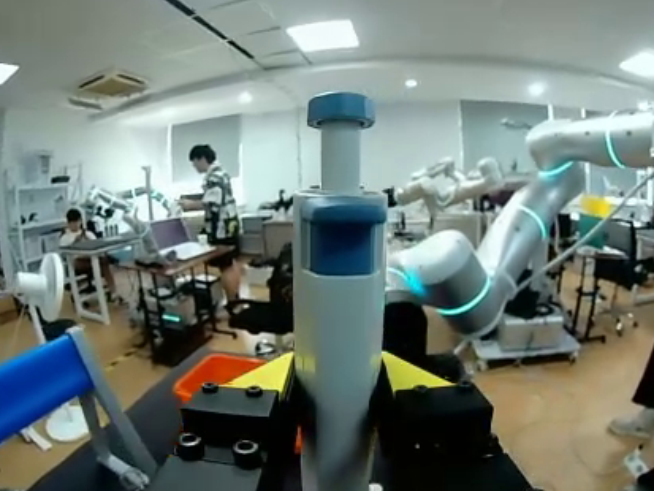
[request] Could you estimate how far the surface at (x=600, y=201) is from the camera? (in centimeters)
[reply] The depth is 343.7 centimeters.
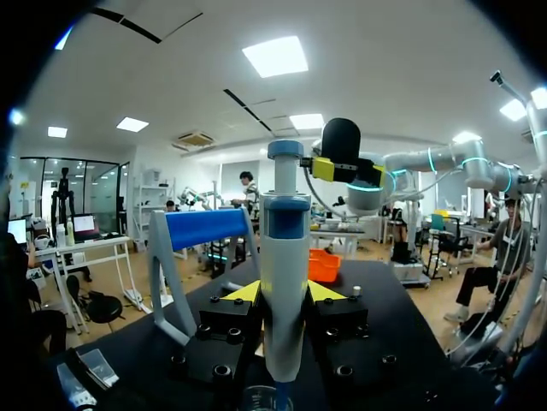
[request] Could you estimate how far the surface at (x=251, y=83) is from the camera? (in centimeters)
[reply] The depth is 194.0 centimeters.
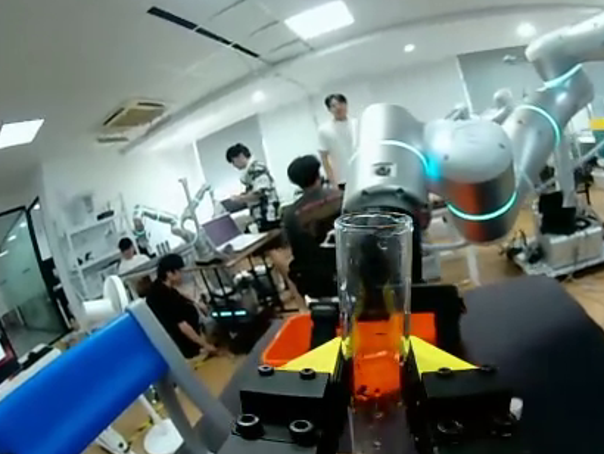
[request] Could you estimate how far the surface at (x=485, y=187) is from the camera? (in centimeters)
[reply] The depth is 30.7 centimeters.
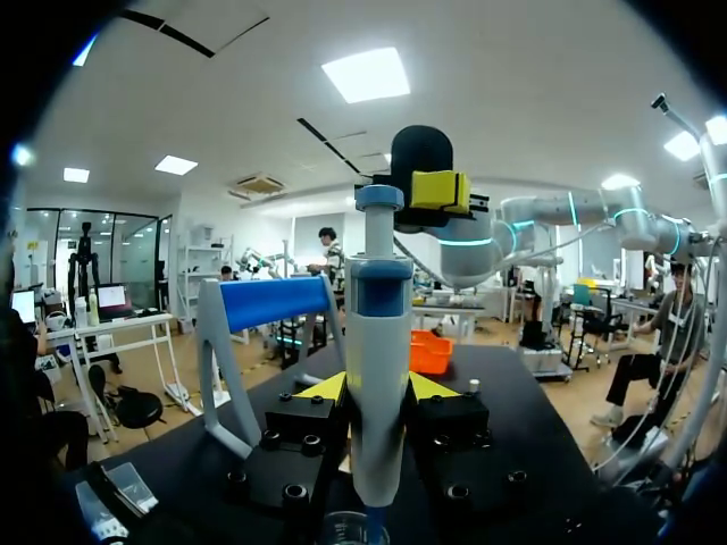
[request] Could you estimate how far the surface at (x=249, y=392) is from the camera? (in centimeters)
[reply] The depth is 46.5 centimeters.
